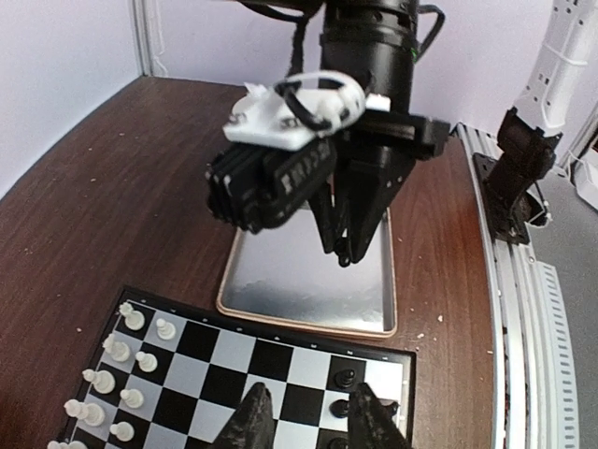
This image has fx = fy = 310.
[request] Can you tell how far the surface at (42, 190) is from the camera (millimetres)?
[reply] 349
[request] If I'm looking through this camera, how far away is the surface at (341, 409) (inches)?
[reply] 8.5
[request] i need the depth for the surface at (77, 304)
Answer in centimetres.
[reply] 25.9
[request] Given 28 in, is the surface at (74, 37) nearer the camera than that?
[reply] Yes
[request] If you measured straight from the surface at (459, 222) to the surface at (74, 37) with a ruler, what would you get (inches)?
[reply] 28.7
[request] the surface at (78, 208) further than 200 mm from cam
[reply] Yes
